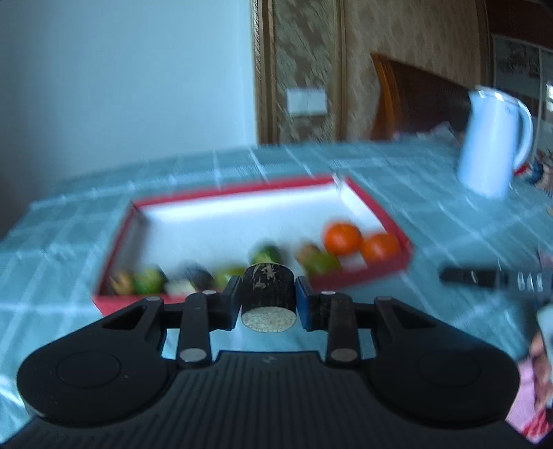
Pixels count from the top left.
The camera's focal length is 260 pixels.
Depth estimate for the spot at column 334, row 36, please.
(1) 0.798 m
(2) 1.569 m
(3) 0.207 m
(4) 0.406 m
1
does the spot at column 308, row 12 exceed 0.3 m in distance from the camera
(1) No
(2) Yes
2
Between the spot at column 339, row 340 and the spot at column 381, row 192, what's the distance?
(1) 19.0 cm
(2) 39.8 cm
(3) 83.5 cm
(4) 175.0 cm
2
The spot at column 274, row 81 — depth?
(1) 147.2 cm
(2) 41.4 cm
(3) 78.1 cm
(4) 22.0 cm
3
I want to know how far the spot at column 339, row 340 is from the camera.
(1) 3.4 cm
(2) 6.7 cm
2
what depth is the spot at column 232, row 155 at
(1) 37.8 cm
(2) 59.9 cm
2
